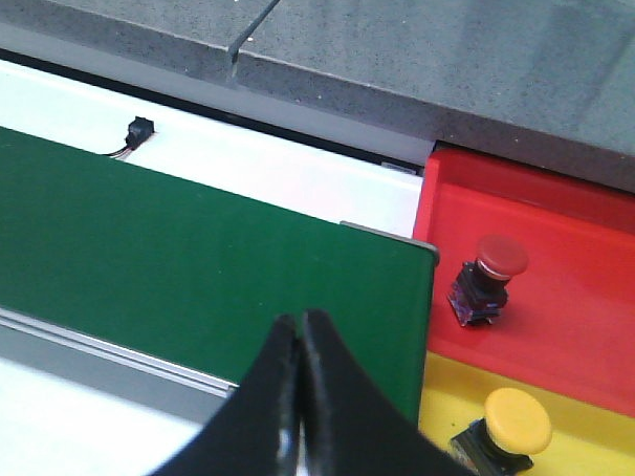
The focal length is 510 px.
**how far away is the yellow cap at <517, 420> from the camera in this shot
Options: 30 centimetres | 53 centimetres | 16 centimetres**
30 centimetres

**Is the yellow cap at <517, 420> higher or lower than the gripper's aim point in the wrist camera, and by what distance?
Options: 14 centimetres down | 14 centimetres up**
14 centimetres down

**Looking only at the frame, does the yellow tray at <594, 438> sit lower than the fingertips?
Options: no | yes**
yes

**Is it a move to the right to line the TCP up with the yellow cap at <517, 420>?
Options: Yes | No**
Yes

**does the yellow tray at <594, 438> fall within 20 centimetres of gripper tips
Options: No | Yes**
No

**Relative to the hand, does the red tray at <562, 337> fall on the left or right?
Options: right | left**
right

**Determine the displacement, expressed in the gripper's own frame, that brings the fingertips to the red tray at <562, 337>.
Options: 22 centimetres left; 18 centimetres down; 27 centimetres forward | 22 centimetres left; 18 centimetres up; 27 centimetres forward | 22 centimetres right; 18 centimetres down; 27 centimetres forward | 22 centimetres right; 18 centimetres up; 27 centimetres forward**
22 centimetres right; 18 centimetres down; 27 centimetres forward

